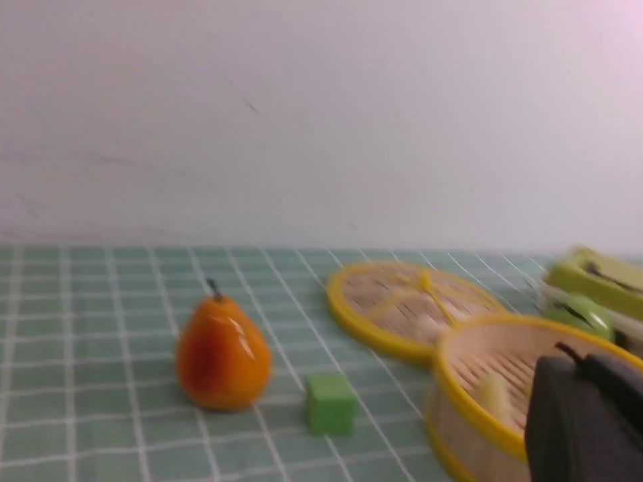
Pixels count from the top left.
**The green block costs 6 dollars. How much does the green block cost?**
The green block costs 6 dollars.

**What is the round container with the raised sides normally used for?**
It's normally used for holding things.

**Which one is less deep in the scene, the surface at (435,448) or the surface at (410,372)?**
The surface at (435,448).

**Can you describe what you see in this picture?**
An orange pear-shaped object and a small green block sit on a green surface with a pale grid, near a round yellow-rimmed container and a similar round piece, with part of a dark gripper at the right edge.

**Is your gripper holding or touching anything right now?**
I can't see my gripper holding anything, but only part of it is in view, so I can't be sure.

